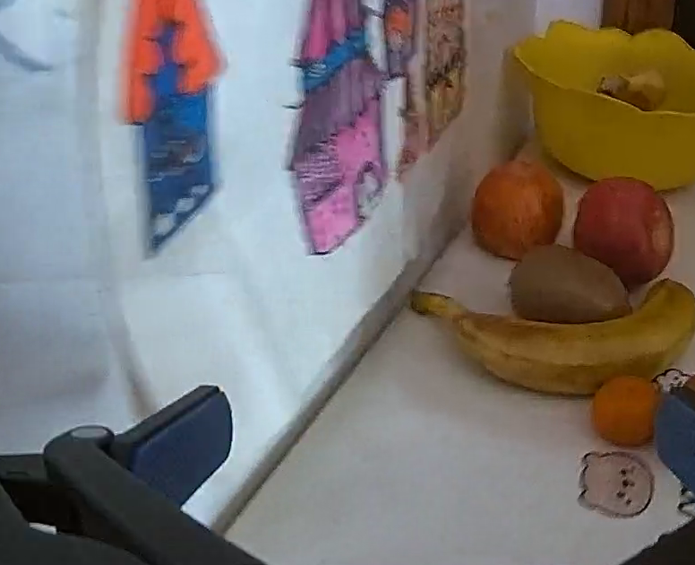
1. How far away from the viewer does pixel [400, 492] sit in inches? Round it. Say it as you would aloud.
ten inches
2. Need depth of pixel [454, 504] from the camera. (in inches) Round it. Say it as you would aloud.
ten inches
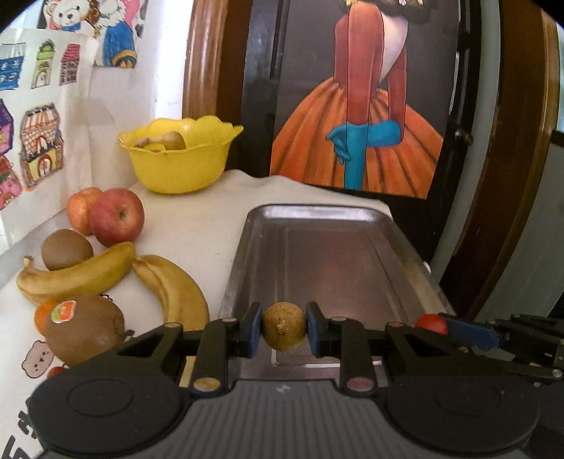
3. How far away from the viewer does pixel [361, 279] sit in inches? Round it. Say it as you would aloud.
eleven inches
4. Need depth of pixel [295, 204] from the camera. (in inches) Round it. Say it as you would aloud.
fifteen inches
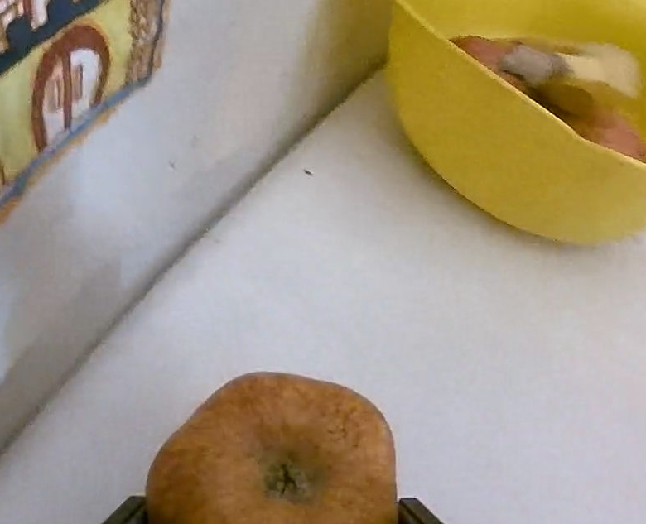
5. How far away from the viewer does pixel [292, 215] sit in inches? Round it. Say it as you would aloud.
eleven inches
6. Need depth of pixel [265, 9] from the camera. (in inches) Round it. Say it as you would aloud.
nine inches
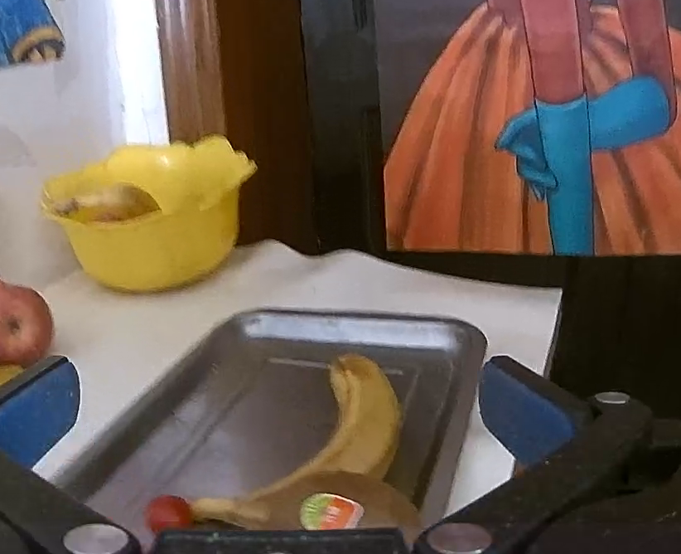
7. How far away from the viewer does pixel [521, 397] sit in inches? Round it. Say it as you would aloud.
four inches
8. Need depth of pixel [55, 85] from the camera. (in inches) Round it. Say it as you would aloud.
twenty-four inches
